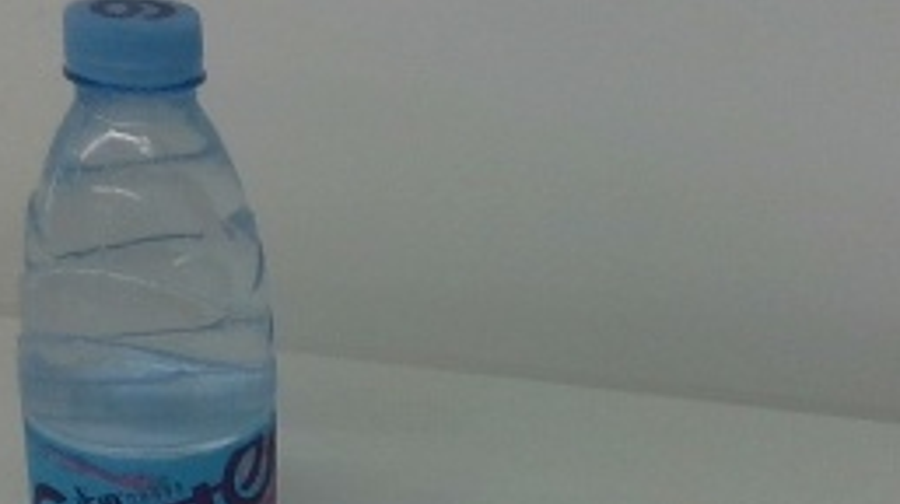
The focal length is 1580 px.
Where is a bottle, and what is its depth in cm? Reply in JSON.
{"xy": [145, 348], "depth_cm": 38.5}
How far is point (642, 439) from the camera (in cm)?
57.6
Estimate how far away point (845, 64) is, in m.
0.585
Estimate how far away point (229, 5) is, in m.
0.597
